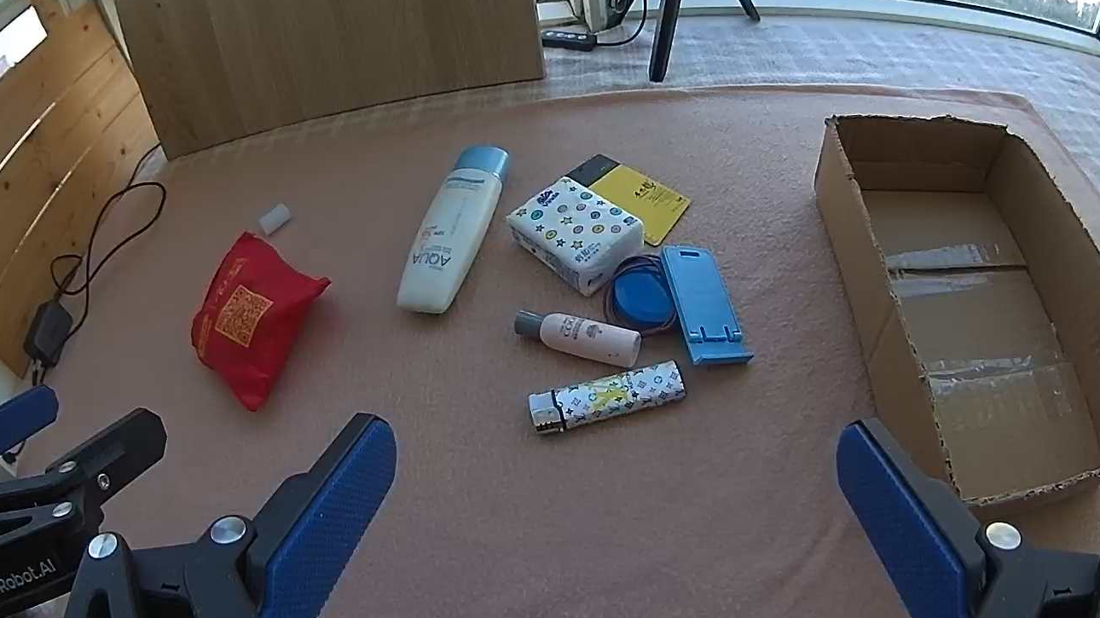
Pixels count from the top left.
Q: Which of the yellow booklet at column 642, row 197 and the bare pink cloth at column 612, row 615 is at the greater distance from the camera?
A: The yellow booklet lies farther out.
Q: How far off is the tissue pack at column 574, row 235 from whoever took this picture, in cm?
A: That's 31.7 centimeters.
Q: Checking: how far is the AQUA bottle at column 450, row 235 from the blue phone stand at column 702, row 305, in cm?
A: About 16.6 centimeters apart.
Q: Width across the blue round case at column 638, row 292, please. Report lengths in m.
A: About 0.039 meters across.
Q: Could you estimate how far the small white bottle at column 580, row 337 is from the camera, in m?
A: Roughly 0.283 meters from the viewpoint.
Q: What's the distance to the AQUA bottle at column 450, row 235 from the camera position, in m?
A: Its depth is about 0.330 meters.
